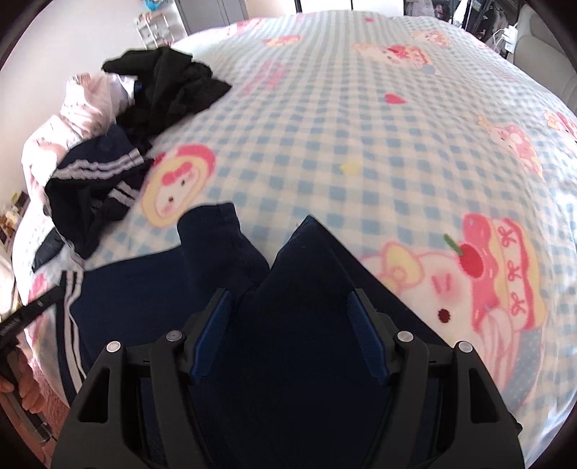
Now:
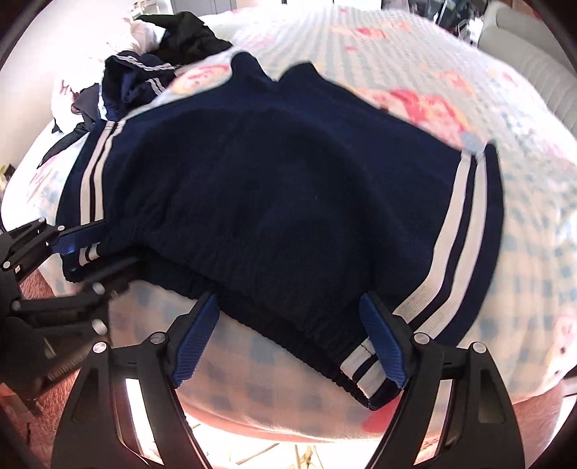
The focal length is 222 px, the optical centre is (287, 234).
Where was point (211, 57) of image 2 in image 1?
[197, 121]
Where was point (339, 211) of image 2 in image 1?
out of view
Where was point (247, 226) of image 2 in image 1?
out of view
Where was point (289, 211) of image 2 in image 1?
out of view
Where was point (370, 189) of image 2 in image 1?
out of view
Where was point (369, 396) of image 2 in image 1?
out of view
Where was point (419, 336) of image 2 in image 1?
on the gripper
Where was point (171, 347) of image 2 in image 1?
on the gripper
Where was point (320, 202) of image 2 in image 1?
out of view
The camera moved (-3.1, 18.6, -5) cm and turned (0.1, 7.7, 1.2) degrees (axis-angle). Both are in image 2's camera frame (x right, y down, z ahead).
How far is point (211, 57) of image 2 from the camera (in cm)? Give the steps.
Match in image 1: (197, 121)
Lens distortion: too large to triangulate
Depth: about 34.0 cm
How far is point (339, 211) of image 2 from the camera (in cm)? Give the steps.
Match in image 1: out of view, so can't triangulate
Depth: about 11.5 cm
